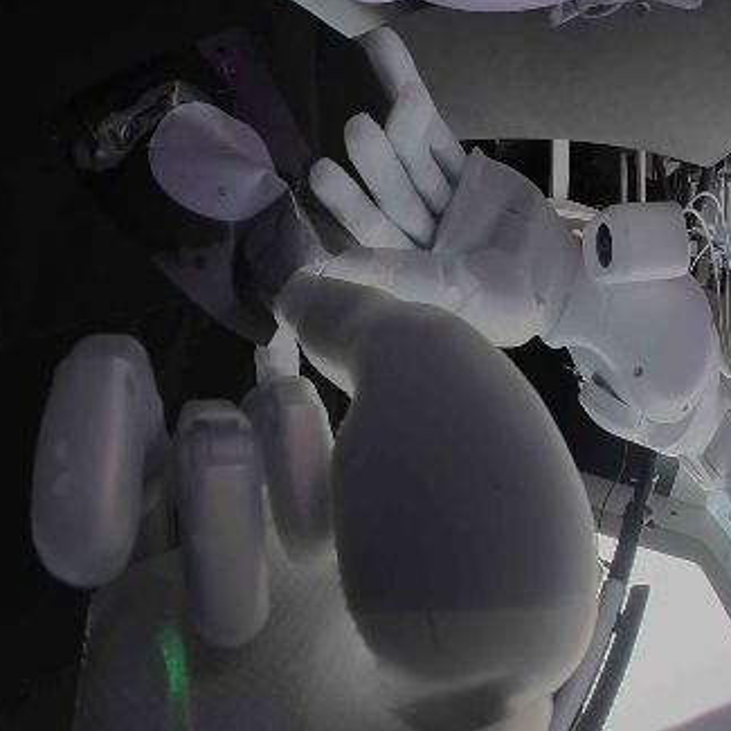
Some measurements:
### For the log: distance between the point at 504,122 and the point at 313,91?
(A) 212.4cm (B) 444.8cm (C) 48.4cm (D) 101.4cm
C

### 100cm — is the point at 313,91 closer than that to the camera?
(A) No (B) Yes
B

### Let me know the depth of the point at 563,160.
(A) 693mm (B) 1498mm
B

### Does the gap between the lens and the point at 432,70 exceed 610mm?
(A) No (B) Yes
A

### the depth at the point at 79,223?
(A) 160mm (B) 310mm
B

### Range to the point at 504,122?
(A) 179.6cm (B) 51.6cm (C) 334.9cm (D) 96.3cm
B

